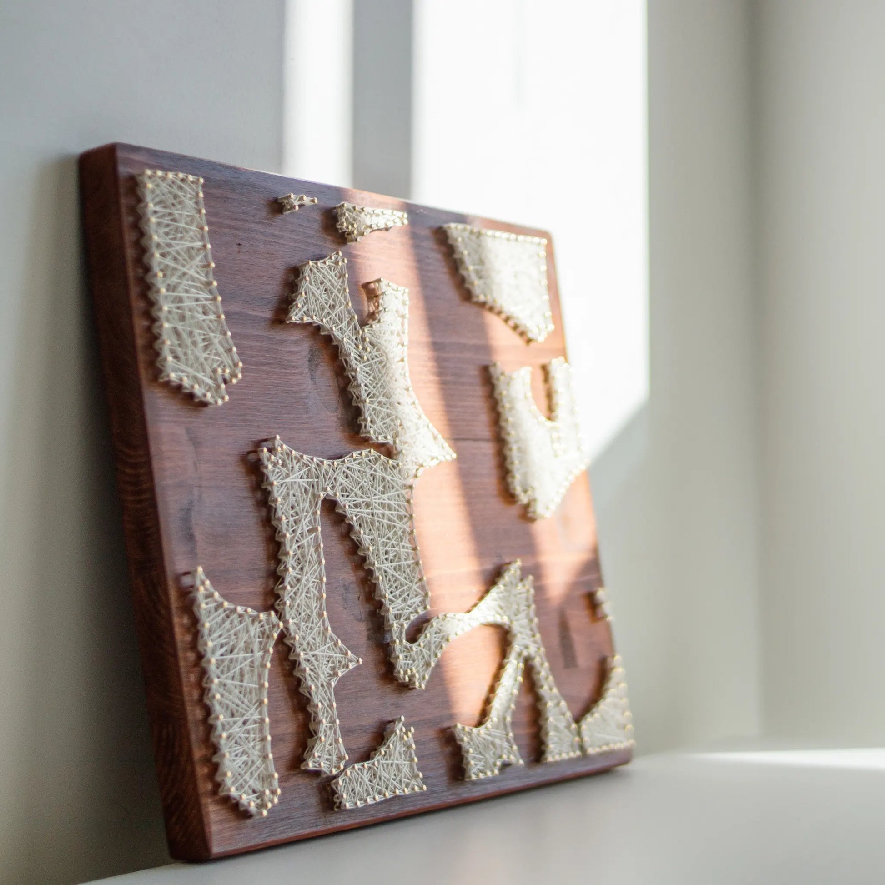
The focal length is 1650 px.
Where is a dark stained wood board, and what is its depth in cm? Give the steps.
Location: (319, 415)
Endpoints: (218, 165), (420, 808)
Size in pixels = √((420 - 218)² + (808 - 165)²) = 674 px
Actual size ≈ 28.5 cm
Distance = focal length · actual size / size in pixels = 1650 · 28.5 / 674 = 69.8 cm
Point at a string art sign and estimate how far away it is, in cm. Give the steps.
Location: (346, 501)
Endpoints: (250, 172), (431, 803)
Size in pixels = √((431 - 250)² + (803 - 172)²) = 656 px
Actual size ≈ 28.2 cm
Distance = focal length · actual size / size in pixels = 1650 · 28.2 / 656 = 70.9 cm
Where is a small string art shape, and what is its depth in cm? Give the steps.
Location: (237, 696)
Endpoints: (200, 568), (255, 814)
Size in pixels = √((255 - 200)² + (814 - 568)²) = 252 px
Actual size ≈ 9.9 cm
Distance = focal length · actual size / size in pixels = 1650 · 9.9 / 252 = 64.8 cm
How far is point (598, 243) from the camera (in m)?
0.91
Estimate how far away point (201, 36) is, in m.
0.71
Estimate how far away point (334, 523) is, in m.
0.70
